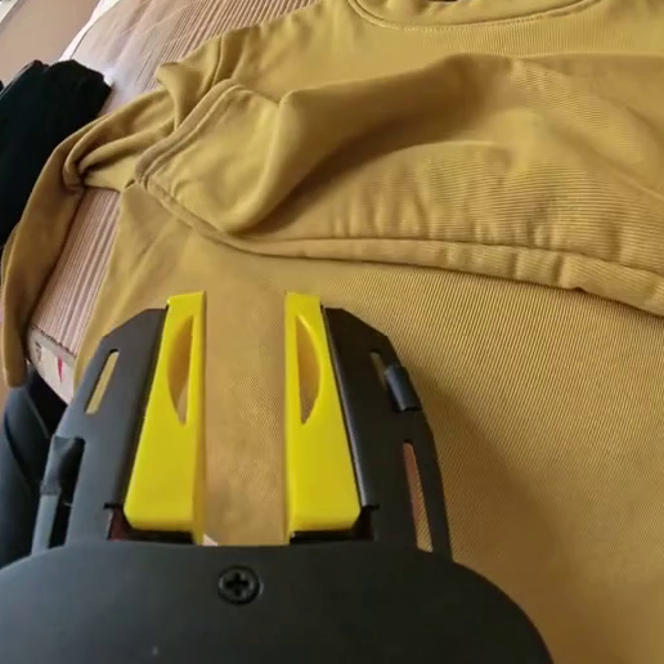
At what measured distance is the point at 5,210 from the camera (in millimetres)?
357

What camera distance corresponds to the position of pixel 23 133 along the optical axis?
349 mm

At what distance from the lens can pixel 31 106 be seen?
1.146 ft

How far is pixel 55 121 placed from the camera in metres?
0.390

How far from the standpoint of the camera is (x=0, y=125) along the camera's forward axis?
12.37 inches

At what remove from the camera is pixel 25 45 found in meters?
0.942

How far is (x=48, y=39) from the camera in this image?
101.1 cm

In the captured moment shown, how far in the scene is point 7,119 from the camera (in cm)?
32.0

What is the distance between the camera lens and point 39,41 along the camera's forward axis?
984 mm
